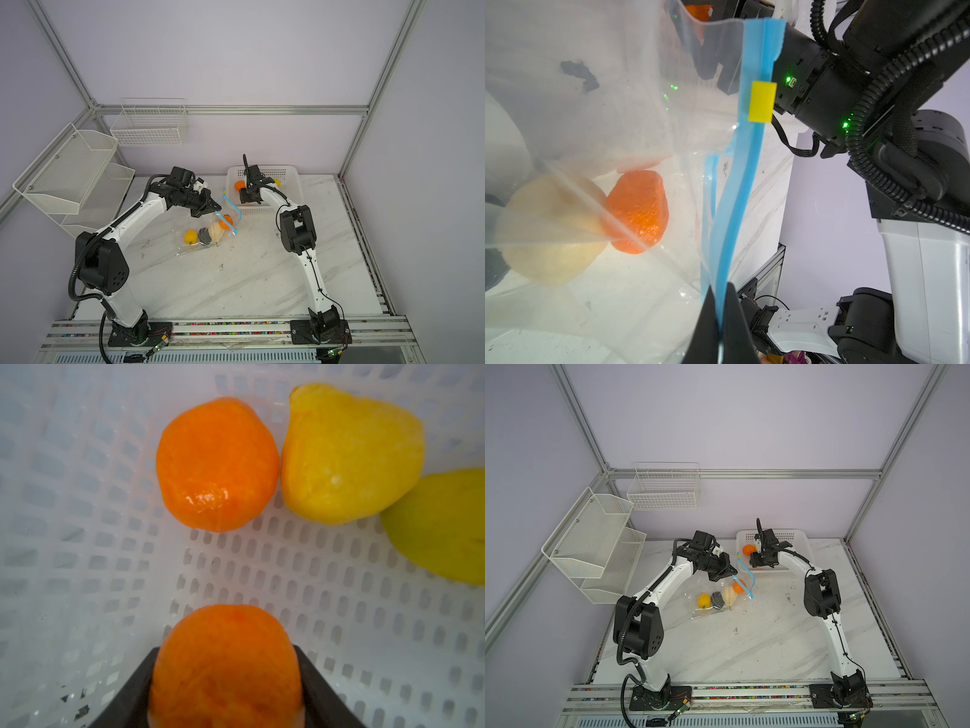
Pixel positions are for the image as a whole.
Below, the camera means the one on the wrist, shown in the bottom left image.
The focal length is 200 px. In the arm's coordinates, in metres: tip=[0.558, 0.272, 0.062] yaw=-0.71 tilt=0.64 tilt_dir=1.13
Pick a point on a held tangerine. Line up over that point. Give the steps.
Held tangerine: at (226, 673)
Spot straight below the gripper: (221, 656)
Offset right in the image ~ 0.008 m
Offset up in the image ~ 0.007 m (measured in the arm's xy plane; from this camera angle, the point appears below the landing spot)
Image right, in the arm's axes = (cos(yaw), sin(yaw)) = (cos(-0.71), sin(-0.71)) = (0.758, -0.652)
Image up, in the arm's axes = (-sin(yaw), cos(yaw)) = (0.652, 0.758)
Move = offset right * image right + offset up * image up = 0.008 * (0.758, -0.652) + 0.007 * (0.652, 0.758) = (0.011, 0.000) m
Target = tip + move = (0.558, 0.272) + (0.011, 0.000) = (0.569, 0.272) m
Distance to move = sqrt(0.011**2 + 0.000**2) = 0.011 m
Lined up before the move (within 0.02 m)? 0.011 < 0.02, so yes
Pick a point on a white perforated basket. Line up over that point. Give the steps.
White perforated basket: at (30, 522)
Spot straight below the gripper: (221, 656)
Offset right in the image ~ -0.059 m
Offset up in the image ~ 0.052 m
Image right, in the arm's axes = (cos(yaw), sin(yaw)) = (cos(-0.71), sin(-0.71)) = (0.758, -0.652)
Image up, in the arm's axes = (-sin(yaw), cos(yaw)) = (0.652, 0.758)
Move = offset right * image right + offset up * image up = -0.059 * (0.758, -0.652) + 0.052 * (0.652, 0.758) = (-0.011, 0.078) m
Target = tip + move = (0.558, 0.272) + (-0.011, 0.078) = (0.547, 0.350) m
Distance to move = sqrt((-0.011)**2 + 0.078**2) = 0.079 m
Lined up before the move (within 0.02 m)? 0.079 >= 0.02, so no
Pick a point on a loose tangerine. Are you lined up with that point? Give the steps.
Loose tangerine: at (216, 465)
Spot straight below the gripper: (221, 656)
Offset right in the image ~ 0.002 m
Offset up in the image ~ 0.077 m
Image right, in the arm's axes = (cos(yaw), sin(yaw)) = (cos(-0.71), sin(-0.71)) = (0.758, -0.652)
Image up, in the arm's axes = (-sin(yaw), cos(yaw)) = (0.652, 0.758)
Move = offset right * image right + offset up * image up = 0.002 * (0.758, -0.652) + 0.077 * (0.652, 0.758) = (0.052, 0.057) m
Target = tip + move = (0.558, 0.272) + (0.052, 0.057) = (0.610, 0.329) m
Distance to move = sqrt(0.052**2 + 0.057**2) = 0.077 m
Lined up (within 0.02 m)? 0.077 >= 0.02, so no
